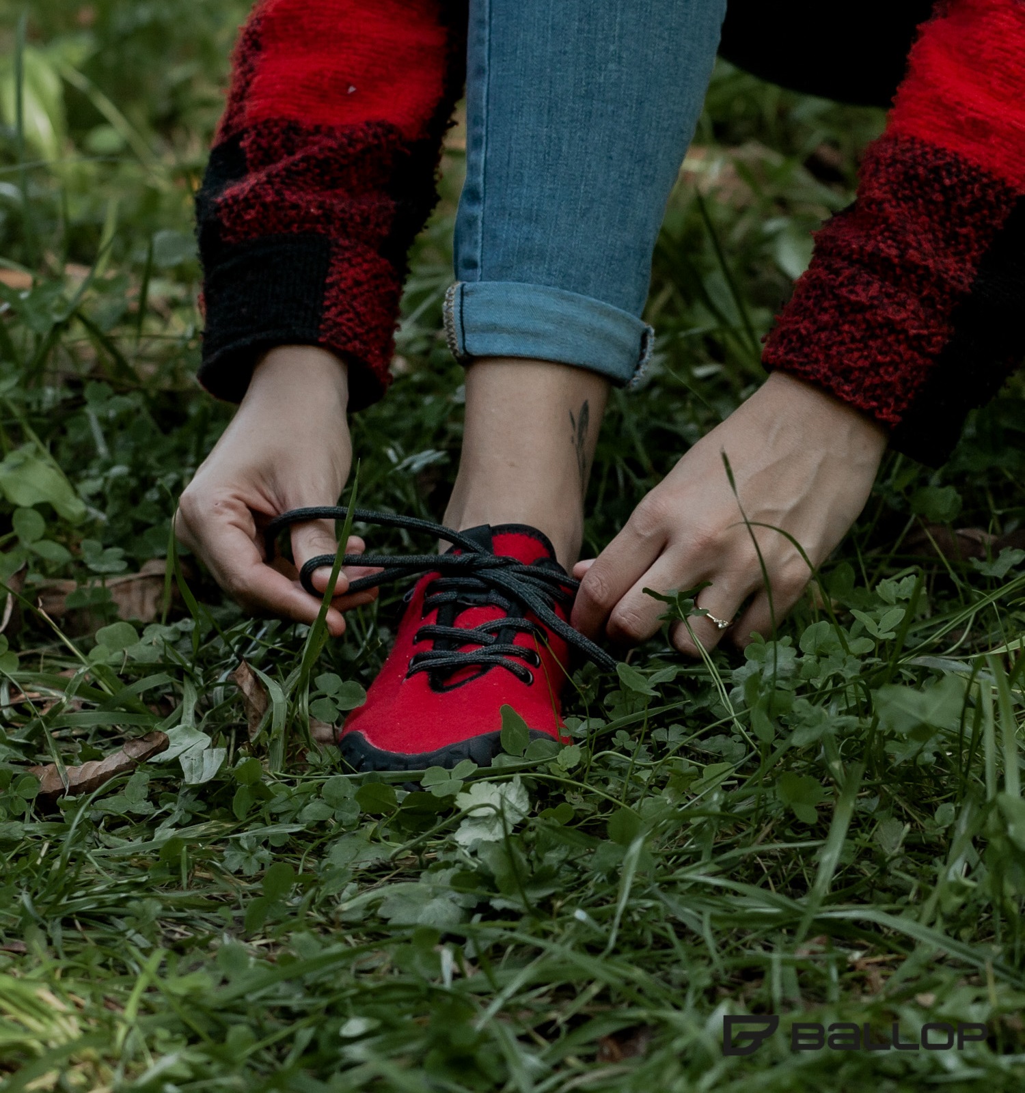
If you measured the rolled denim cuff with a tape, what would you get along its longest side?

0.102 metres

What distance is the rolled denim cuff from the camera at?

0.832 metres

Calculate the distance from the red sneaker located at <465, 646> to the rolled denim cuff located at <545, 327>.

0.158 metres

